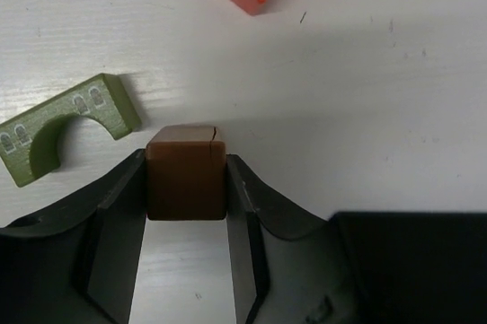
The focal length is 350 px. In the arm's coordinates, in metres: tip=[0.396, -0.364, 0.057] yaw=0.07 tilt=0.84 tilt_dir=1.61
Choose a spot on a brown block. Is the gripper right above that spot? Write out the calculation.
Brown block: at (184, 154)
Where the gripper would land: (185, 159)
Error right in the image ≈ -0.001 m
Error up in the image ≈ 0.005 m
Image right, in the arm's axes = (cos(yaw), sin(yaw)) = (cos(0.07), sin(0.07)) = (0.998, 0.070)
Image up, in the arm's axes = (-sin(yaw), cos(yaw)) = (-0.070, 0.998)
Move = error right × image right + error up × image up = -0.001 × (0.998, 0.070) + 0.005 × (-0.070, 0.998) = (-0.001, 0.005) m
Goal = tip + move = (0.396, -0.364) + (-0.001, 0.005) = (0.395, -0.359) m
Length of the move = √((-0.001)² + 0.005²) = 0.005 m
Lined up (within 0.02 m)? 0.005 < 0.02, so yes
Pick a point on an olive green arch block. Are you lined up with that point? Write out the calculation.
Olive green arch block: at (24, 141)
Where the gripper would land: (185, 159)
Error right in the image ≈ -0.073 m
Error up in the image ≈ 0.006 m
Image right, in the arm's axes = (cos(yaw), sin(yaw)) = (cos(0.07), sin(0.07)) = (0.998, 0.070)
Image up, in the arm's axes = (-sin(yaw), cos(yaw)) = (-0.070, 0.998)
Move = error right × image right + error up × image up = -0.073 × (0.998, 0.070) + 0.006 × (-0.070, 0.998) = (-0.073, 0.001) m
Goal = tip + move = (0.396, -0.364) + (-0.073, 0.001) = (0.323, -0.363) m
Length of the move = √((-0.073)² + 0.001²) = 0.073 m
Lined up (within 0.02 m)? 0.073 ≥ 0.02, so no
